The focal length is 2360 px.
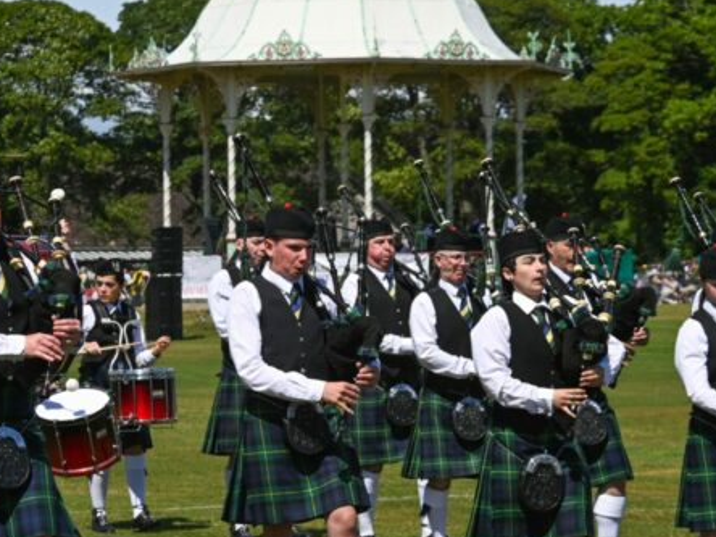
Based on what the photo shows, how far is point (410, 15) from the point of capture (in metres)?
50.1

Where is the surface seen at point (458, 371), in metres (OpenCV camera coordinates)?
(0.54, 0.55, 12.56)

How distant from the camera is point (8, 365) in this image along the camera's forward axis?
29.9 ft

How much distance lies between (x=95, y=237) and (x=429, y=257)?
2489 inches

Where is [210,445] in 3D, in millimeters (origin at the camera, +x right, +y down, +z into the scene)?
(-918, 1103, 14686)

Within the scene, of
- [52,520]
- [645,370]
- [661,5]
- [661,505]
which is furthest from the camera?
[661,5]

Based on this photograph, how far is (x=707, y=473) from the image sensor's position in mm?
10636

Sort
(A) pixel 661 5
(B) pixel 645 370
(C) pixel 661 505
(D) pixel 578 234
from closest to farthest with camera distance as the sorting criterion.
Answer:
(D) pixel 578 234
(C) pixel 661 505
(B) pixel 645 370
(A) pixel 661 5

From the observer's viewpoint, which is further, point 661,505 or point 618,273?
point 661,505

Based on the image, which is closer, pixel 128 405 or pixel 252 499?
pixel 252 499

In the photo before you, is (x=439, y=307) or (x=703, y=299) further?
(x=439, y=307)

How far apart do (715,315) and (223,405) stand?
15.0 feet

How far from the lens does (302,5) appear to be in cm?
5006

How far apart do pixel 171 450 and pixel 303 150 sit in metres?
46.8

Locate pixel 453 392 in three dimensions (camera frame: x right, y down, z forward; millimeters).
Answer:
(524, 679, 12913)

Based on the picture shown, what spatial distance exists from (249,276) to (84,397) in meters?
0.92

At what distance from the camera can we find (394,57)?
48464mm

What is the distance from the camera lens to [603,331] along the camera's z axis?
10012 millimetres

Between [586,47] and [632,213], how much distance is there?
6359 mm

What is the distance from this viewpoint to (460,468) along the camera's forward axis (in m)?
13.0

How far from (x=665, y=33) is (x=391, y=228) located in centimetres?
5434

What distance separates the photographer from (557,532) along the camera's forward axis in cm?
1008

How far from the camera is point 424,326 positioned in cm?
1270
